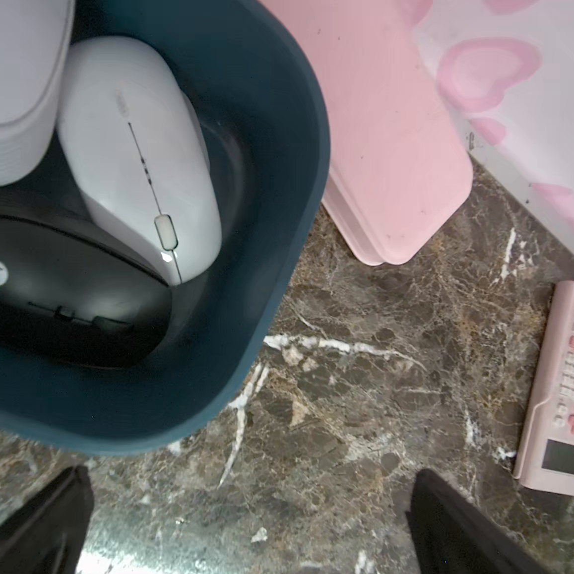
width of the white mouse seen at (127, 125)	6 cm
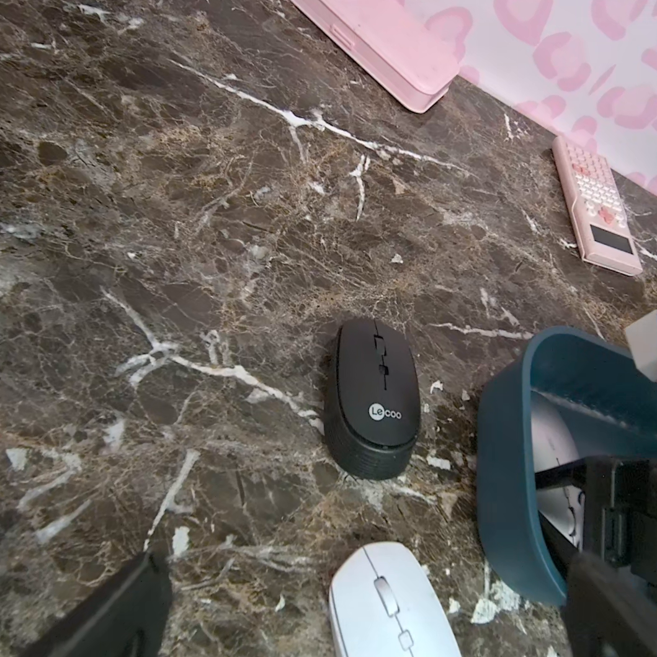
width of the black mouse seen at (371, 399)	6 cm
